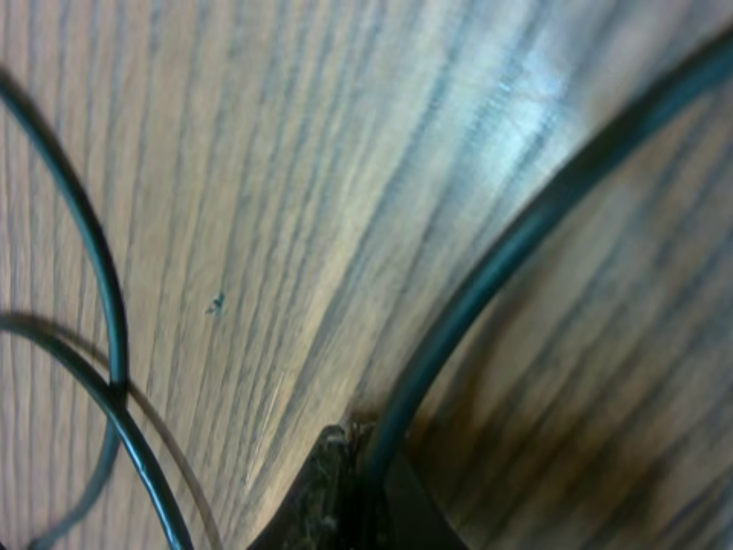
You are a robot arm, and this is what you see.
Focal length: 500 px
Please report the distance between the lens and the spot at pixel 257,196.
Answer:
That's 10.2cm.
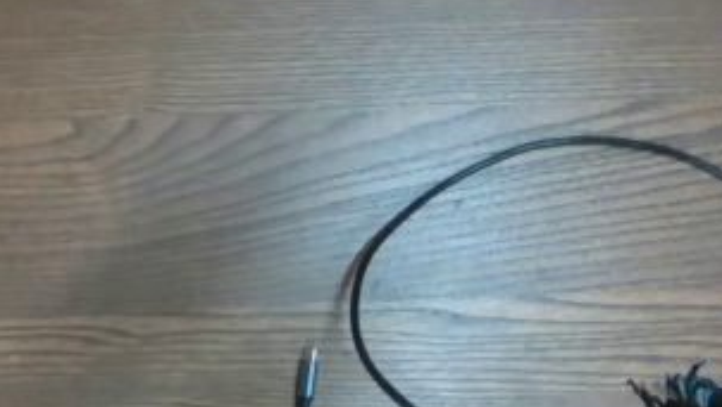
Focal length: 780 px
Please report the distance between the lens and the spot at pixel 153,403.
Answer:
That's 46.2cm.
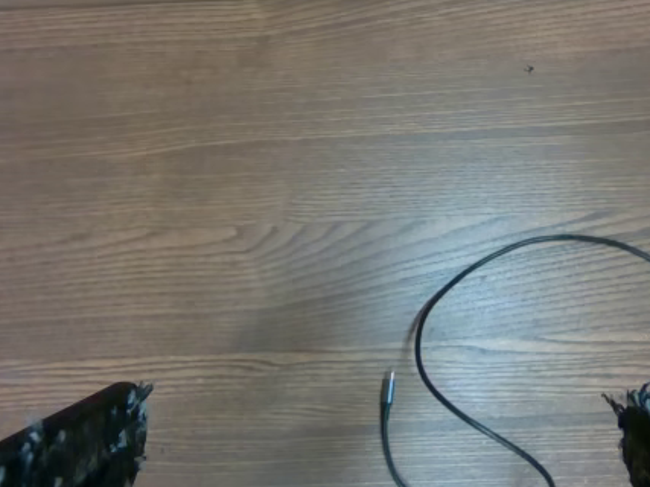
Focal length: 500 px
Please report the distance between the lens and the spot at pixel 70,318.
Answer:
That's 51.0cm.
